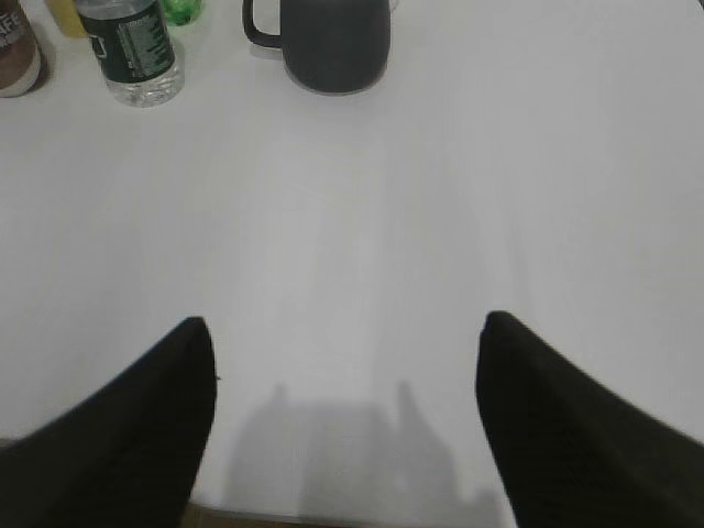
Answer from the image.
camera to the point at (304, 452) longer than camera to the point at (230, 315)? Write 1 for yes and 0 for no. 0
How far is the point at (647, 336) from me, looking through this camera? 308 mm
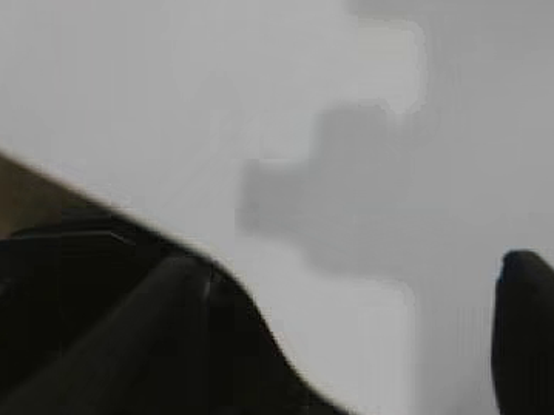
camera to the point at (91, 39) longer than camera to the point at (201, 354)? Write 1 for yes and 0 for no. 1
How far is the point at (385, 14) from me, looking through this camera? 261 mm
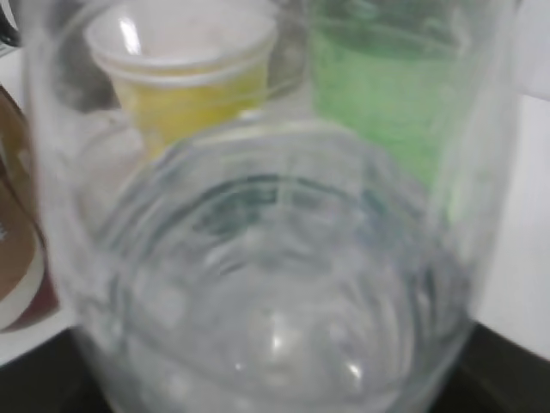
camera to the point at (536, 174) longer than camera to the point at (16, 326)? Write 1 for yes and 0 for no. 1
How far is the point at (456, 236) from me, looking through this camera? 178 mm
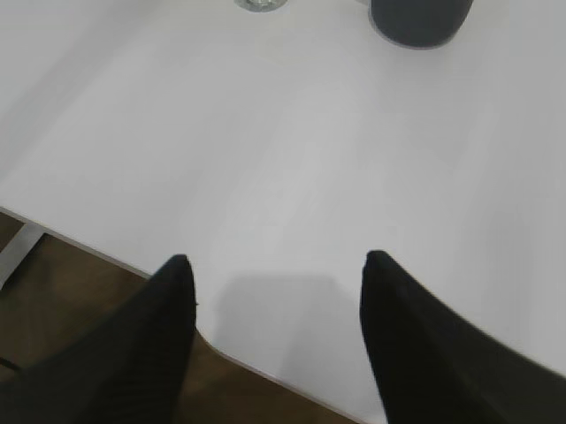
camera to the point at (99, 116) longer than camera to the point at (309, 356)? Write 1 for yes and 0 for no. 1
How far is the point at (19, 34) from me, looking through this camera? 389 mm
